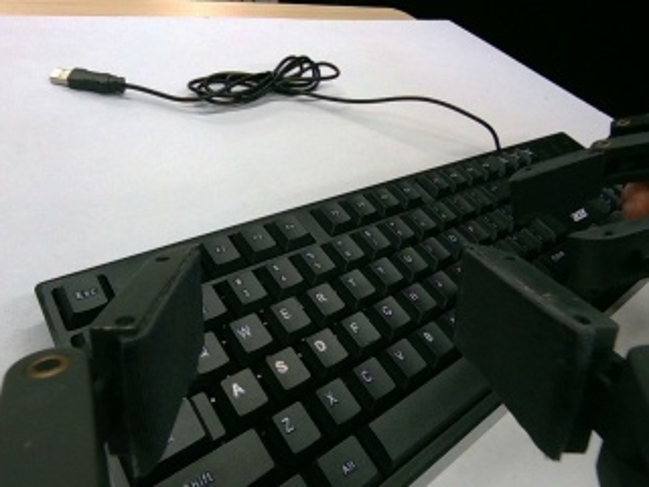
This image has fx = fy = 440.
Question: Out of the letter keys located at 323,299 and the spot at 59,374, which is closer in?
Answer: spot at 59,374

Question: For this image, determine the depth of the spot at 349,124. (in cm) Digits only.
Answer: 34.5

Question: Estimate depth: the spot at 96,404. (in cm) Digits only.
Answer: 5.8

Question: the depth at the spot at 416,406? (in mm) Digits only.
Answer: 167

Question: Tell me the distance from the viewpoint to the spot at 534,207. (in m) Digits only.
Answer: 0.211

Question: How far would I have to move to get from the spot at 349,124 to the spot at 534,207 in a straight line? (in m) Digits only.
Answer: 0.172

